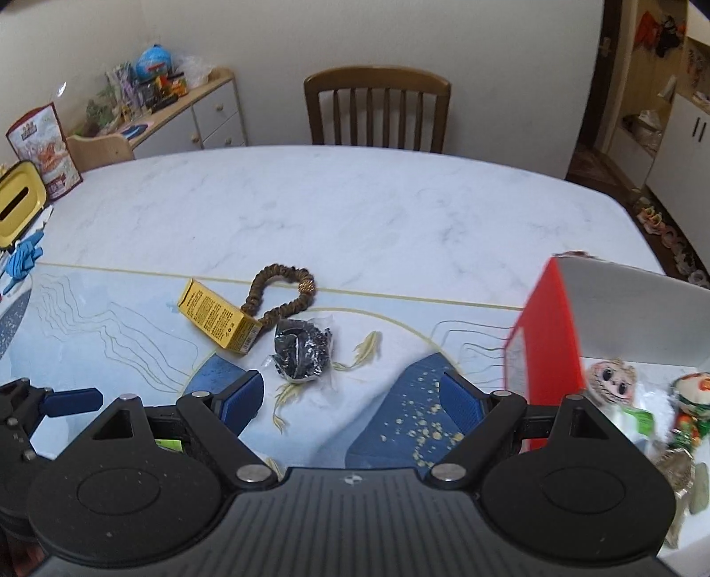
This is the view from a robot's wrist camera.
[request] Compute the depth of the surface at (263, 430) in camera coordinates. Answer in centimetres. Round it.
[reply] The depth is 23 cm.
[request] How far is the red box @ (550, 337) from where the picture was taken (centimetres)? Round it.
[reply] The camera is 17 cm from the red box @ (550, 337).
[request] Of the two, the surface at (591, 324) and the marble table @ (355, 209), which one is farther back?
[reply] The more distant is the marble table @ (355, 209).
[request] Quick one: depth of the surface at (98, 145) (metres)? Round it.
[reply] It's 0.55 m away.
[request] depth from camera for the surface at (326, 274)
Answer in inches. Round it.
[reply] Around 13 in.
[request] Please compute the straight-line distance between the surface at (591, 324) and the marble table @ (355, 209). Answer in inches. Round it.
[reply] Approximately 11 in.
